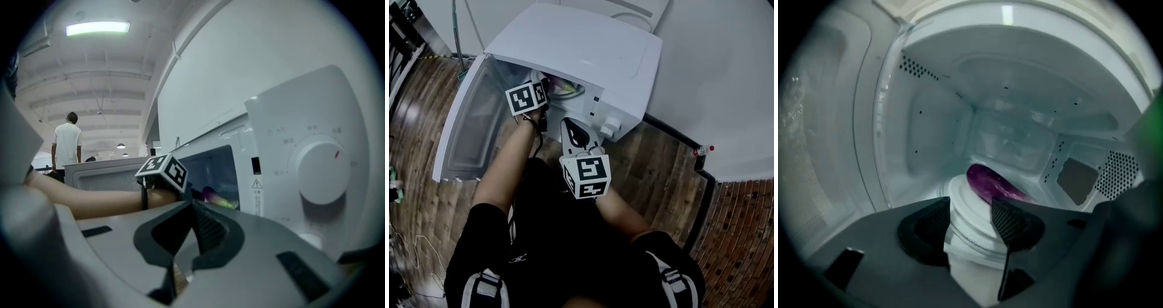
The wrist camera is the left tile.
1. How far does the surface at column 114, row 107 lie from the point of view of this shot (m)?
3.083
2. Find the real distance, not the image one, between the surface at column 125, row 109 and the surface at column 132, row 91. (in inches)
49.2
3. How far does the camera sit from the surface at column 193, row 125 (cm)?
75.0
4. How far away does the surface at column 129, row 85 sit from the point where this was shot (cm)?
236.3
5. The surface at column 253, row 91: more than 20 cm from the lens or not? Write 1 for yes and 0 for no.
1
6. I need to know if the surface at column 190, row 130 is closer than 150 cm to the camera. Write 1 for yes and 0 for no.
1
